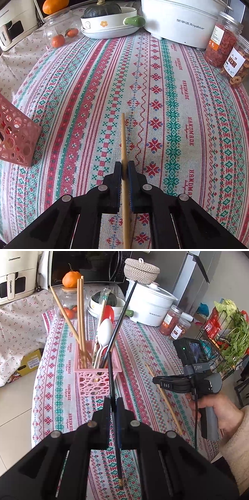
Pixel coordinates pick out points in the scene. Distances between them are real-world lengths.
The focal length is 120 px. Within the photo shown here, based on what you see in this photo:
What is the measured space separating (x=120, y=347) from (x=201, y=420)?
30.8 centimetres

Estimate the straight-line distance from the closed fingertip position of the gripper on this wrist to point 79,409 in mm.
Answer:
131

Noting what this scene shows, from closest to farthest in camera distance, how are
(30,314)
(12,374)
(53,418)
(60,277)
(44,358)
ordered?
(53,418) < (44,358) < (60,277) < (30,314) < (12,374)

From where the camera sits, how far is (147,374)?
0.34 meters

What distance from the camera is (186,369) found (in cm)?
19.4

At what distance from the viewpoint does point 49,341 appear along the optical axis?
30.1cm

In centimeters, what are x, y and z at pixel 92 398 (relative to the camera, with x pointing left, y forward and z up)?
(7.1, 25.1, -5.2)

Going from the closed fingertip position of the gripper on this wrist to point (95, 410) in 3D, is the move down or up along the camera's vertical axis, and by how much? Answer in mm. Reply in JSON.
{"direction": "down", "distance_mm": 45}

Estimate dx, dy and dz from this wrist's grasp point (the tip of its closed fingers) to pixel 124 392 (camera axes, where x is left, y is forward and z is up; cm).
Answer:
(-1.2, 15.1, -1.1)

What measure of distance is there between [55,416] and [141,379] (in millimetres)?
236

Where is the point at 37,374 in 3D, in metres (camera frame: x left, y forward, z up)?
(0.220, 0.240, 0.001)

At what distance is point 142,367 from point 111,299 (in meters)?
0.29

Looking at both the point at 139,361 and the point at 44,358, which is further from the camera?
the point at 139,361

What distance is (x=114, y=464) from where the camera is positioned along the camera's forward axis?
18.1 centimetres

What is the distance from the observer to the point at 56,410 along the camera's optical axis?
207 mm

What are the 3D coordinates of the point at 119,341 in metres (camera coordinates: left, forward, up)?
(0.018, 0.391, 0.117)

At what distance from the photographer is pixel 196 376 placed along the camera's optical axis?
0.18 m

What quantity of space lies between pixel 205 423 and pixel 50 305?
716mm

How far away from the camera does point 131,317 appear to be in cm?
49.0

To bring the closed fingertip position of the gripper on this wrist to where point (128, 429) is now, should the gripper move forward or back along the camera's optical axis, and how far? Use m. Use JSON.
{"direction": "back", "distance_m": 0.054}

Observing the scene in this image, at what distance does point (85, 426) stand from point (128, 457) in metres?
0.18

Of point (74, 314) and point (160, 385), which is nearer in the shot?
point (160, 385)

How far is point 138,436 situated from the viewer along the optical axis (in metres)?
0.07

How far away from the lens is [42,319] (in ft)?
1.40

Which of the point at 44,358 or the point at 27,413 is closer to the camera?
the point at 44,358

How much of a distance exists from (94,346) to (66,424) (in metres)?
0.17

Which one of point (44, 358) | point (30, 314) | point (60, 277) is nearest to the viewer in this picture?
point (44, 358)
